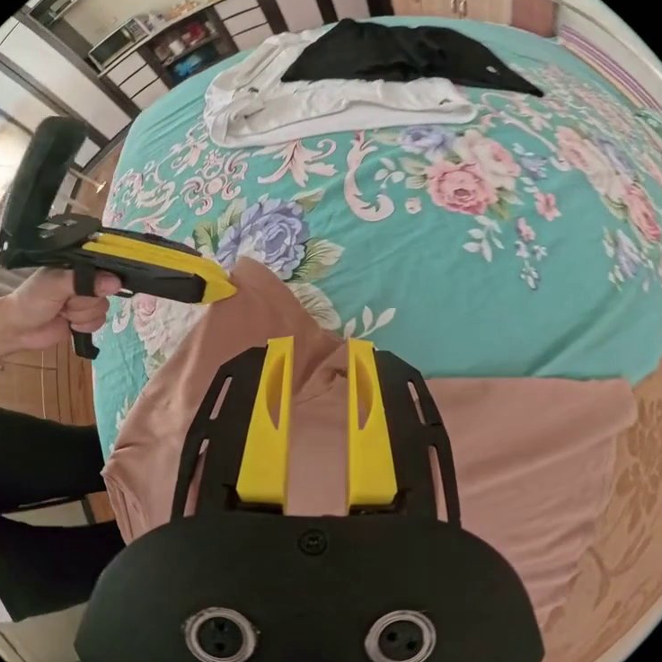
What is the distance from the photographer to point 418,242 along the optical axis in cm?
28.0

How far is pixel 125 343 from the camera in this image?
30.3 centimetres

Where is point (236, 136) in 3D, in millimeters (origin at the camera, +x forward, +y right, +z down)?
(357, -159, -351)

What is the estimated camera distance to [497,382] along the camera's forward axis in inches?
8.68

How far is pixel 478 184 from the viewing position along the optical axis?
0.922 ft

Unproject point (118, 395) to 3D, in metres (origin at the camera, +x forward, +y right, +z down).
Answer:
(0.285, -0.316, 0.092)

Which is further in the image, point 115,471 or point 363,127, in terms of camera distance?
point 363,127

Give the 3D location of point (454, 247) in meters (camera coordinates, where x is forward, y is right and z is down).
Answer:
(0.272, 0.146, -0.099)

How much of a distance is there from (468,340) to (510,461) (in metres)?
0.134

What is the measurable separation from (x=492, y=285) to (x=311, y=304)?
0.685 feet

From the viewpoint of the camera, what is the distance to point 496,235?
265mm

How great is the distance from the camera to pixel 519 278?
25.1 cm

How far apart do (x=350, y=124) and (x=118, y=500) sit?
0.664m

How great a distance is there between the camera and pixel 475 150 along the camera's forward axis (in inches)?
11.50

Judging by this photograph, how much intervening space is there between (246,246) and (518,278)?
33.7 centimetres

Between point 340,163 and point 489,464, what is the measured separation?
40.3 centimetres

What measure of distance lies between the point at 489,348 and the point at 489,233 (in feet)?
0.461

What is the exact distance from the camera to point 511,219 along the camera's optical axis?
0.869ft

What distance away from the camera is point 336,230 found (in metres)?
0.293
